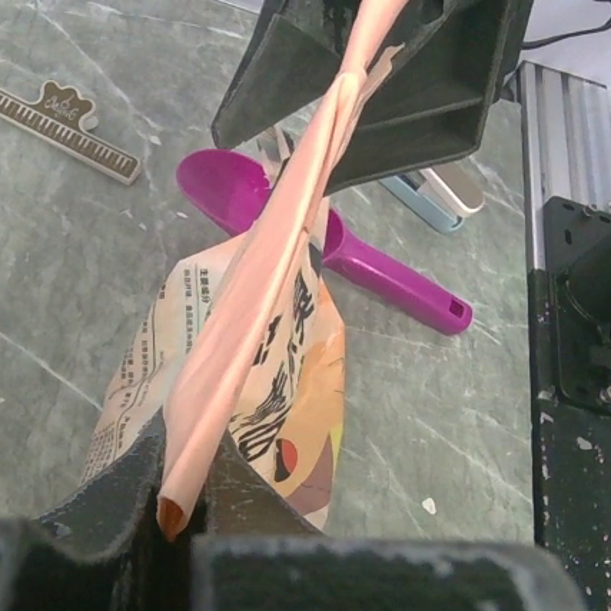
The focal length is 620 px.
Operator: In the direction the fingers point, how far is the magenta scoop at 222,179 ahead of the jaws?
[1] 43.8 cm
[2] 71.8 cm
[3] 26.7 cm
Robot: [3] 26.7 cm
